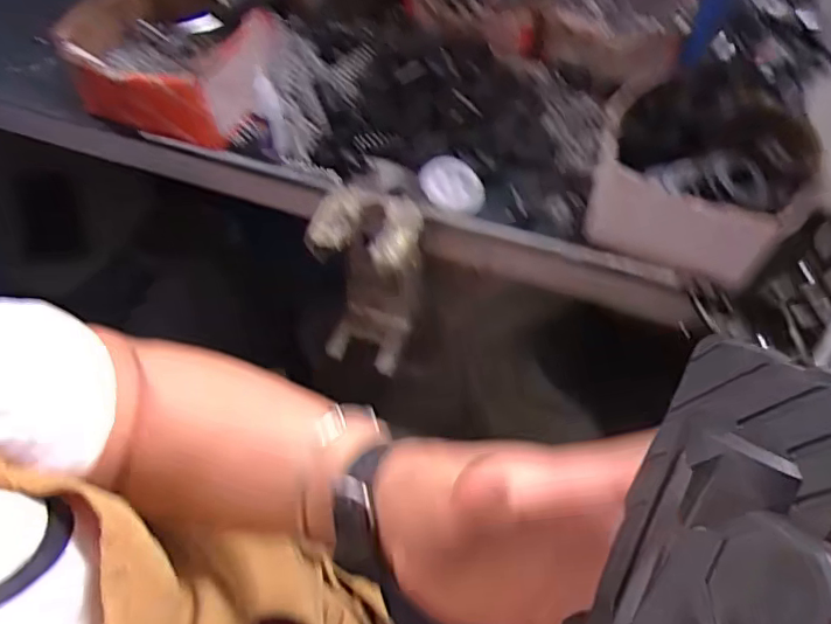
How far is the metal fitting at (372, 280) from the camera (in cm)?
56.6
